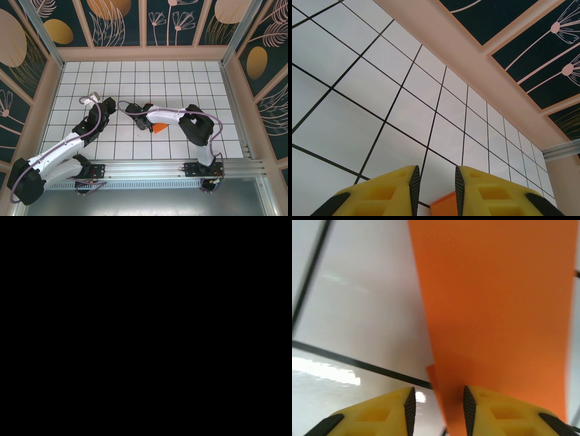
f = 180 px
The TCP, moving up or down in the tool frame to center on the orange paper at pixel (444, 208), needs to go 22 cm down.
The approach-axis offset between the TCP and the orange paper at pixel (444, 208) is 13 cm.
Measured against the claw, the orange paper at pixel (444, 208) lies right.
